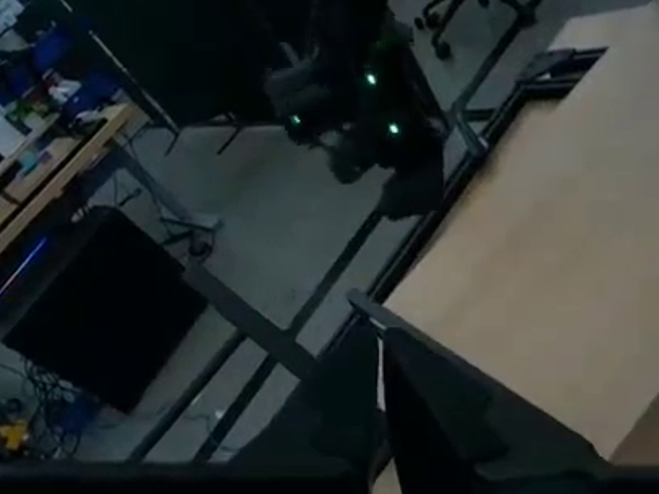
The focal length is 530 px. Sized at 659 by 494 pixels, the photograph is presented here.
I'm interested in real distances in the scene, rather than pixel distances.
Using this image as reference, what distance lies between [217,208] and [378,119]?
2526 mm

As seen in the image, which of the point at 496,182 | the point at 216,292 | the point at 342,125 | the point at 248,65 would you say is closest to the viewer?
the point at 216,292

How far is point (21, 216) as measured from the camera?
6.523 feet

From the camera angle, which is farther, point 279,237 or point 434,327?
point 279,237

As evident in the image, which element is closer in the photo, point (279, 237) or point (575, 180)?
point (575, 180)

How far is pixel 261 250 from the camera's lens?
240.5 cm

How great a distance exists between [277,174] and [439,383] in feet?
9.19

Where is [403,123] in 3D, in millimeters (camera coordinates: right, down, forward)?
(73, -121, 521)

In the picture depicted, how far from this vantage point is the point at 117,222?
1.93 meters

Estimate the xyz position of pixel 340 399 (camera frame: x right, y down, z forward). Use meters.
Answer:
(0.002, 0.021, 0.072)

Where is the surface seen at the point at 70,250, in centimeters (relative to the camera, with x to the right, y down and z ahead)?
(-94.4, 1.3, 189.6)

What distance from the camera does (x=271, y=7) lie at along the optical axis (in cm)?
228.3

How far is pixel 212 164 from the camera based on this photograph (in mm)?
3410

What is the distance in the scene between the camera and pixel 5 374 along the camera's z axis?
94.78 inches

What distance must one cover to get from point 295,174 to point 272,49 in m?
0.61

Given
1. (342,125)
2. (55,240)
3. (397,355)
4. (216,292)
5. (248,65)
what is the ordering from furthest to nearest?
(248,65)
(55,240)
(342,125)
(216,292)
(397,355)

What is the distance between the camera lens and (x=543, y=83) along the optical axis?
2.357ft

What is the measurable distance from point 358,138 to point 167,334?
1767mm

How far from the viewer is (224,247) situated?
2.60 meters

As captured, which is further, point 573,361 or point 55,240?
point 55,240

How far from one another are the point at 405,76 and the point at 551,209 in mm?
231

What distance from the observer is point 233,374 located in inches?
72.32

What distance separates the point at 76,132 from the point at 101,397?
114.4 cm
